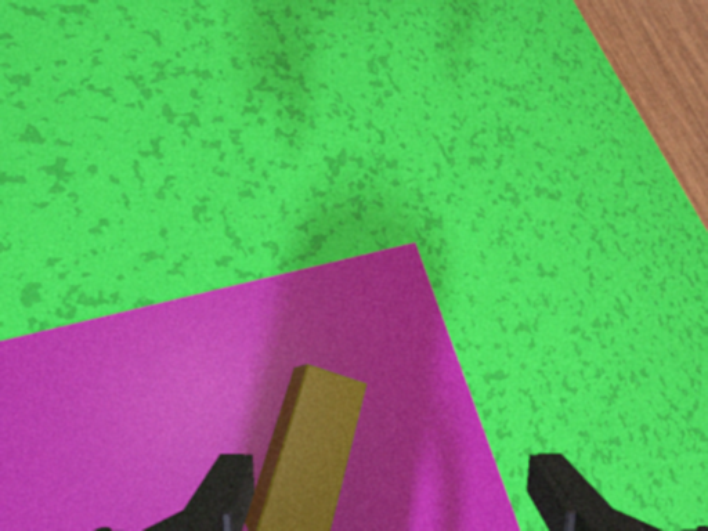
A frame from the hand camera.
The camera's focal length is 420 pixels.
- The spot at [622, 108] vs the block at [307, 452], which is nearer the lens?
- The block at [307, 452]
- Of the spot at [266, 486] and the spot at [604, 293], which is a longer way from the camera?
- The spot at [604, 293]
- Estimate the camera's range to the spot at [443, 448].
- Approx. 21cm
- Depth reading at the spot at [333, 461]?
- Approx. 17cm
